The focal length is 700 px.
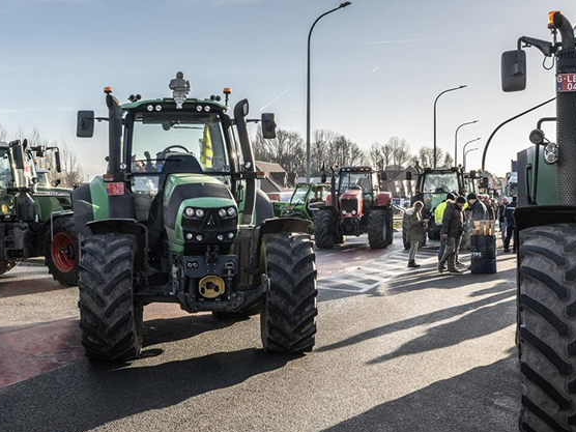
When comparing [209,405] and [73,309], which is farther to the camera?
[73,309]

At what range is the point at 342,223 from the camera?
21.2 meters

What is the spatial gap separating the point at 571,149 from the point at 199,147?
4.17m

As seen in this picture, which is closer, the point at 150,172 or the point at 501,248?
the point at 150,172

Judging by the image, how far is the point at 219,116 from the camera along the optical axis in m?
7.83

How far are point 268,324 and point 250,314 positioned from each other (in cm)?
248

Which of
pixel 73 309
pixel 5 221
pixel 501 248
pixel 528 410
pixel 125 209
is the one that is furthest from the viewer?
pixel 501 248

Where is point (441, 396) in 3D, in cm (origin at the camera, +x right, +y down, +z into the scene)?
(122, 144, 564)

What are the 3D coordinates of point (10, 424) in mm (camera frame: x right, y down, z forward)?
(-1978, 1487, 4890)

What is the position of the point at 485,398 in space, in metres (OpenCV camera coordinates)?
(1.55, 1.43, 5.58)

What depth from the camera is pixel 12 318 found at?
30.1 feet

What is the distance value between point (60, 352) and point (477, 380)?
4.10 metres

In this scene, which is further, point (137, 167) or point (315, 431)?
point (137, 167)

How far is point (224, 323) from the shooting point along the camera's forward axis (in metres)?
8.61

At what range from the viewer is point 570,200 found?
185 inches

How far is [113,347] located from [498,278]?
953cm

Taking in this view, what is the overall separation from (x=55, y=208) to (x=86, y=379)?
7708 mm

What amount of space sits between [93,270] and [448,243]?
9.65 m

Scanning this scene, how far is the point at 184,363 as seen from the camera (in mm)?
6634

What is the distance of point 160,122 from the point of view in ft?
25.1

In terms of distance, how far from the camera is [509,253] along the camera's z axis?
20.8m

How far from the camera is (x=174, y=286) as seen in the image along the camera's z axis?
6.60 metres

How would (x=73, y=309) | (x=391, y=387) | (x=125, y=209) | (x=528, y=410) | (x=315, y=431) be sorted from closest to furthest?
(x=528, y=410) < (x=315, y=431) < (x=391, y=387) < (x=125, y=209) < (x=73, y=309)
